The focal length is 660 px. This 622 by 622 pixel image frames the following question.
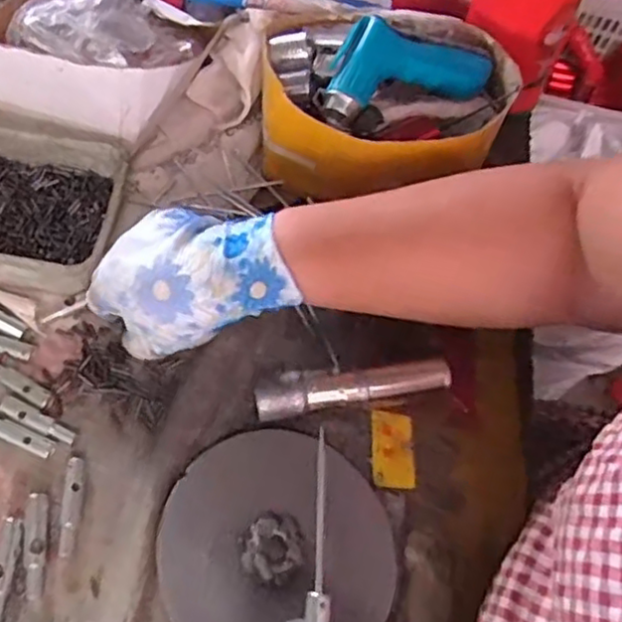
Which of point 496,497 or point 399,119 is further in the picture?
point 399,119

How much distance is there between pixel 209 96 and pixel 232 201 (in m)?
0.120

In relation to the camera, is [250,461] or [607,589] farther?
[250,461]

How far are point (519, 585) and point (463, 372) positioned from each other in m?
0.142

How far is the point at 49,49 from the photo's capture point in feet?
1.433

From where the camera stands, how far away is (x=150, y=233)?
0.391m

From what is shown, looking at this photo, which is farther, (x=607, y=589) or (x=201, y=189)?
(x=201, y=189)

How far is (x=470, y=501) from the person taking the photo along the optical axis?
0.422m

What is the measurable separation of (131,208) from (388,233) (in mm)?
224

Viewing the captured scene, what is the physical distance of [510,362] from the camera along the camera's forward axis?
1.581ft

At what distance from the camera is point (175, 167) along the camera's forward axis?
51.1 centimetres

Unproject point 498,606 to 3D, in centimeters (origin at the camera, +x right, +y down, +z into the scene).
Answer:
(8.8, 13.8, 35.9)

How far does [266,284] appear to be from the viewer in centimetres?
36.7

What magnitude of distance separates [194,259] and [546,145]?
70.6cm

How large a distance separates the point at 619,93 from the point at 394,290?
1.182m

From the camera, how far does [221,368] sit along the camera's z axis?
0.448 m

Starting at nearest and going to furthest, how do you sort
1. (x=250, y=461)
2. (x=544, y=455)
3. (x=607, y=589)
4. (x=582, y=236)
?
(x=607, y=589) → (x=582, y=236) → (x=250, y=461) → (x=544, y=455)

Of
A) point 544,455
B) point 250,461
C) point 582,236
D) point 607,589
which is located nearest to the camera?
point 607,589

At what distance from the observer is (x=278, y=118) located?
460 millimetres

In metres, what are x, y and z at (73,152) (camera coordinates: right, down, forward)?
(-0.184, -0.122, 0.481)

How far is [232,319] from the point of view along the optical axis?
1.237 ft

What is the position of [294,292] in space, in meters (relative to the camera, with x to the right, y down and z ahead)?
(-0.010, -0.012, 0.373)

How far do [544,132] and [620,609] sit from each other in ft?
2.459
